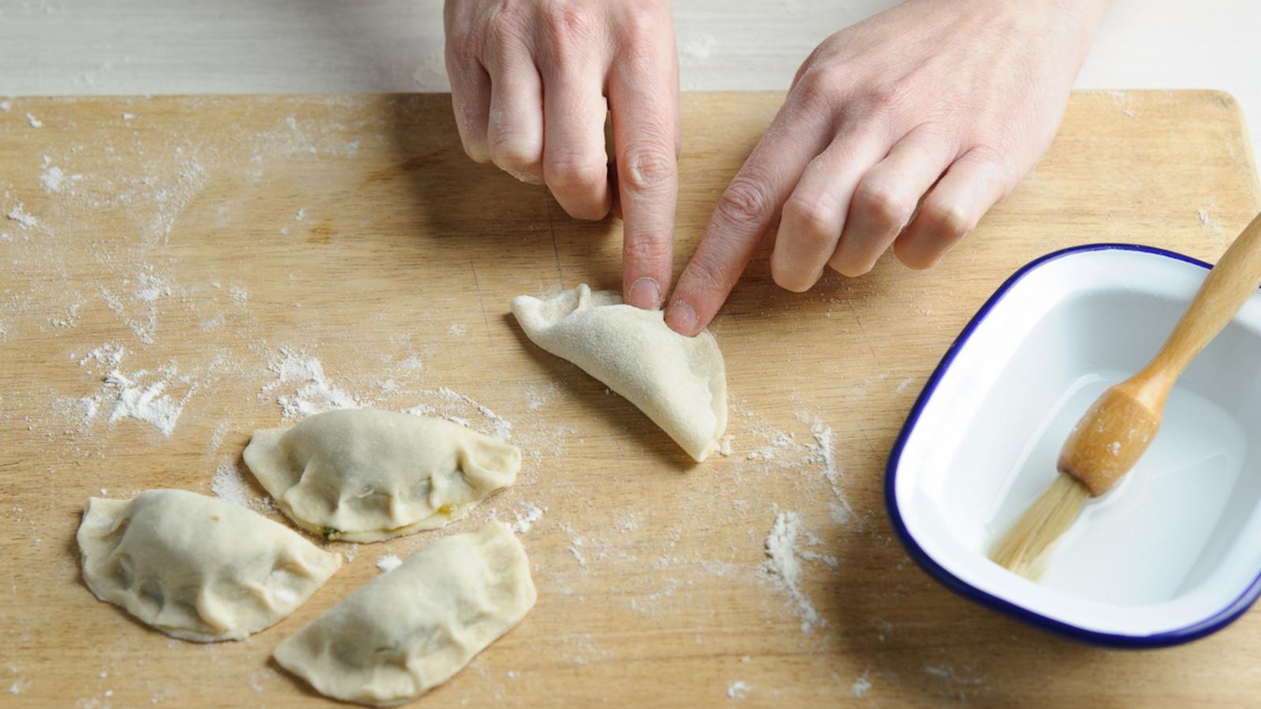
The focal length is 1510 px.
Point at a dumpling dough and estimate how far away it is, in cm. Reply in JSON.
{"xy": [378, 472], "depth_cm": 47.3}
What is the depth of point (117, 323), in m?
0.516
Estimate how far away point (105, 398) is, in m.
0.497
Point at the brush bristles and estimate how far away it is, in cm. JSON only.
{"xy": [1040, 528], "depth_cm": 44.9}
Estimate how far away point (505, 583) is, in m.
0.455
